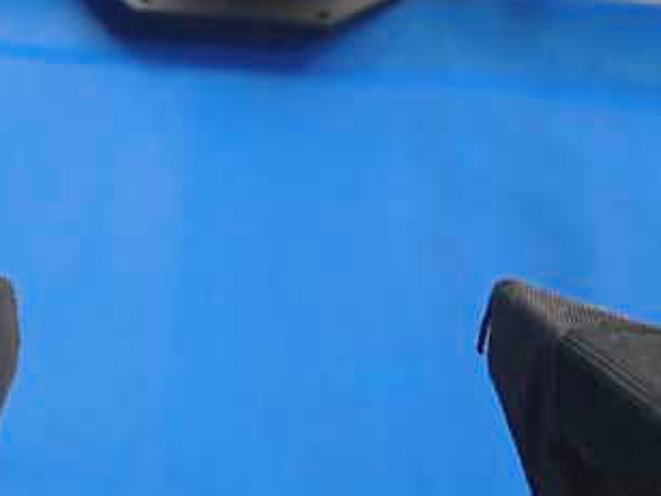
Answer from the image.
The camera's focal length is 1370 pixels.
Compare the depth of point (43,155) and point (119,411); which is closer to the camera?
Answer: Point (119,411).
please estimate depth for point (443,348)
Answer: 512 millimeters.
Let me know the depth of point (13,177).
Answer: 542 millimeters.
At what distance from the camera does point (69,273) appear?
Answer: 512 millimeters.
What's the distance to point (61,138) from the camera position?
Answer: 561 millimeters.
